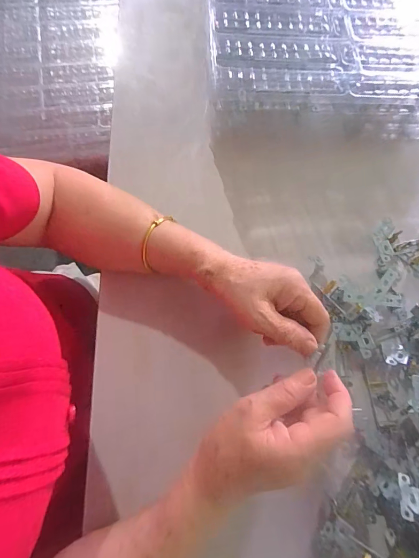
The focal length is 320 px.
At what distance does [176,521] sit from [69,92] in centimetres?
66.9

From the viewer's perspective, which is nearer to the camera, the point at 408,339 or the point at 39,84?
the point at 408,339

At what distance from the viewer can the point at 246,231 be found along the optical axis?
1.353 feet

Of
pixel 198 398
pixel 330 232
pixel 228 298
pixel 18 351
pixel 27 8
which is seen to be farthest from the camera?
pixel 27 8

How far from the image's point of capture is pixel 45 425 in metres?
0.24

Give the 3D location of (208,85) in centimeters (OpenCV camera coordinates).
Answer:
(0.1, -29.5, 46.8)

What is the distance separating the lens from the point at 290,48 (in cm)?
37.5

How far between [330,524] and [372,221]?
0.34 meters

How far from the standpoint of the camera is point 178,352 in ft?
1.25

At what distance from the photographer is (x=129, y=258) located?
1.181 feet

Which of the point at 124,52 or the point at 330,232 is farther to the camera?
the point at 124,52

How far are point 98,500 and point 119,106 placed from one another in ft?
1.58

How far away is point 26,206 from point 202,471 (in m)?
0.28

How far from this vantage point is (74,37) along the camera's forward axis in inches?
24.79

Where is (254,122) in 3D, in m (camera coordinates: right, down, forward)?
(0.064, -0.217, 0.425)

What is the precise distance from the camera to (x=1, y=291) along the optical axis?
0.24 meters

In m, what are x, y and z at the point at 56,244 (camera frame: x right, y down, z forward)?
(-0.168, -0.041, 0.369)

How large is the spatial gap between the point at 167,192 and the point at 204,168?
63 mm

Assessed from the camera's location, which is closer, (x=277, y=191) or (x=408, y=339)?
(x=408, y=339)

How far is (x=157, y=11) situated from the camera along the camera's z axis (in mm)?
532

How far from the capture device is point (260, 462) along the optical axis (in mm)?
257

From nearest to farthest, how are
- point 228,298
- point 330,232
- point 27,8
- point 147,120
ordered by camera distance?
point 228,298
point 330,232
point 147,120
point 27,8

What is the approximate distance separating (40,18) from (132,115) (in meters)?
0.39
